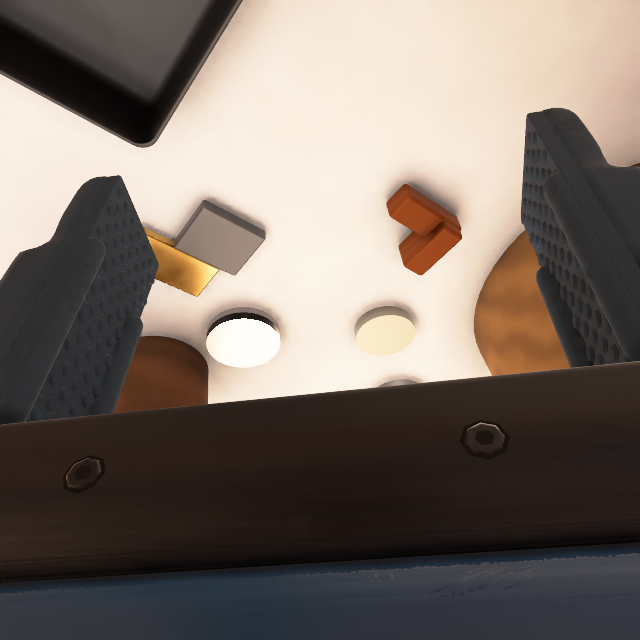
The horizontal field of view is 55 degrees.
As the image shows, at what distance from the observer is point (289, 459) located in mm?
64

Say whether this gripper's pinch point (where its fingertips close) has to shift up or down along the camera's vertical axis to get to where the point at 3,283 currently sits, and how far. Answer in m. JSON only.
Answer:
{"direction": "down", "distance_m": 0.024}

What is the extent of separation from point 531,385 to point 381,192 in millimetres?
379

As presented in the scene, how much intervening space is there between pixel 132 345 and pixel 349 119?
11.52 inches

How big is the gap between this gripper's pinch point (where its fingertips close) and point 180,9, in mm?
239

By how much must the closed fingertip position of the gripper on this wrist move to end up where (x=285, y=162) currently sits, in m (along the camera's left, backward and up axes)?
(0.024, -0.257, 0.075)

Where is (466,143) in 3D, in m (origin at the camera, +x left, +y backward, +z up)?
(-0.099, -0.409, 0.119)

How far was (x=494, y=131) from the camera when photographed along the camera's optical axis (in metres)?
0.405

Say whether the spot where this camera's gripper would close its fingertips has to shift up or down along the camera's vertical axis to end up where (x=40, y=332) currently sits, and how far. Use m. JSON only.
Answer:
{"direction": "down", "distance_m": 0.033}

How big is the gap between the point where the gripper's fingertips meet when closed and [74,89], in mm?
243

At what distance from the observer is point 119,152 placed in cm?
39.1

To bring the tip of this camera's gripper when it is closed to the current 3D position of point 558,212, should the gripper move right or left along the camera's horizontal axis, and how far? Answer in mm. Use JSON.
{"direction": "right", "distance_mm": 42}

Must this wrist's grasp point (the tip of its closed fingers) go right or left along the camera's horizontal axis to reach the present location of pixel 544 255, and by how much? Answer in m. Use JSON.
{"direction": "right", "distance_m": 0.048}

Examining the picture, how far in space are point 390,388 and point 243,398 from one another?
1.740 feet

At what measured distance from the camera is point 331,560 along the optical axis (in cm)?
5.7

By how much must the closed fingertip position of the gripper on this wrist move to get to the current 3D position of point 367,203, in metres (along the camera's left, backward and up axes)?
(-0.033, -0.287, 0.053)

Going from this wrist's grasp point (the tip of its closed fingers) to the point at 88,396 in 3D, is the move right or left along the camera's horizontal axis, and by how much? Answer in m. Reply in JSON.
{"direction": "left", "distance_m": 0.046}

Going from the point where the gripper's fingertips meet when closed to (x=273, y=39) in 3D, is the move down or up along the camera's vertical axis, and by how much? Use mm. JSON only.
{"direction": "up", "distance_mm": 130}

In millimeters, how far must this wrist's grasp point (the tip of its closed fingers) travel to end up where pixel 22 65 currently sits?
246

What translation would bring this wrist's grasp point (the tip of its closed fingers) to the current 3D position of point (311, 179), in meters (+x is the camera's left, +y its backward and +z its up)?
(0.007, -0.268, 0.066)
